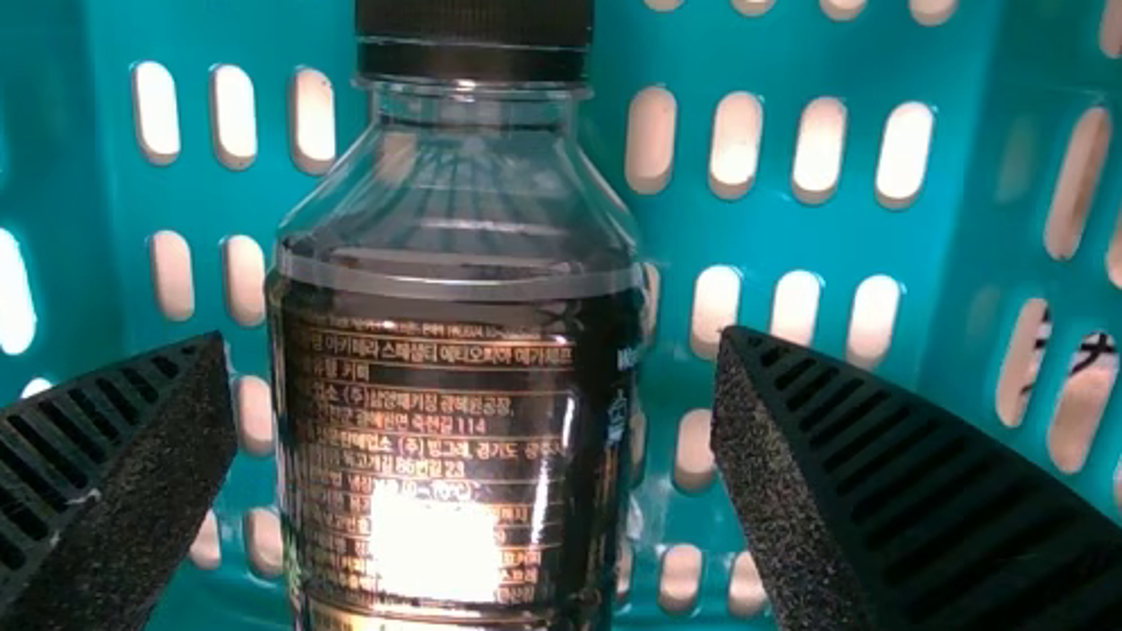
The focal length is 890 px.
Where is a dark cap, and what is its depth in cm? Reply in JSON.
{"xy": [430, 21], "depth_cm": 13.1}
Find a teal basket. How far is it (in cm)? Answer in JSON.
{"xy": [80, 44], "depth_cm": 18.9}
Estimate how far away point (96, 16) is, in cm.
18.8
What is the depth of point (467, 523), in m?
0.144
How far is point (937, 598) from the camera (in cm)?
8.3
